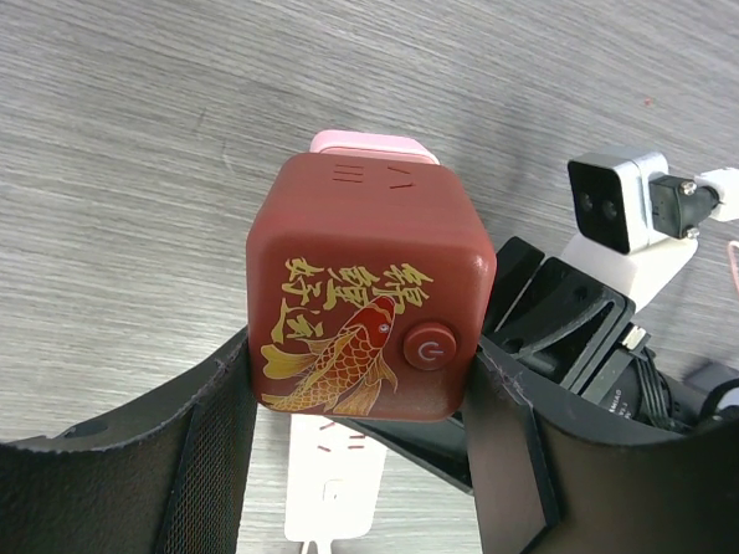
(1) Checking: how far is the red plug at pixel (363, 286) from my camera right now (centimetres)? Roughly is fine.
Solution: Estimated at 11 cm.
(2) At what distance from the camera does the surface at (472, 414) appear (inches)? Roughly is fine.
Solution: Somewhere near 5 in.
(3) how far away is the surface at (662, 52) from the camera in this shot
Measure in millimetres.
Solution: Maybe 305 mm.
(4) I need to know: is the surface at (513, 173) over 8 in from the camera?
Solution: yes
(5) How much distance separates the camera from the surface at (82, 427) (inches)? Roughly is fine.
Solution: Depth: 3 in.
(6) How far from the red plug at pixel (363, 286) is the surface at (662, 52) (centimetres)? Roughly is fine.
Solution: They're about 31 cm apart.
